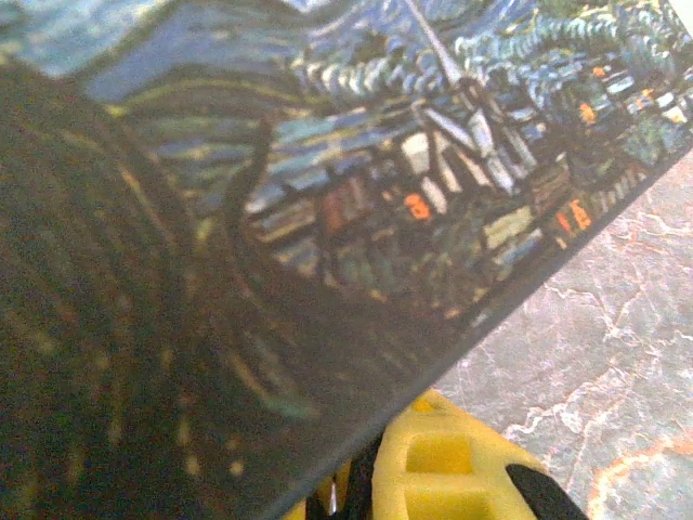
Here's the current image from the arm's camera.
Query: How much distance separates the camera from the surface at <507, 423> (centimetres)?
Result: Around 13.1 cm
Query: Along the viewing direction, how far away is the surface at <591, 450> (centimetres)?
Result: Around 14.4 cm
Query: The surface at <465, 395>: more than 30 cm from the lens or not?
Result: Nope
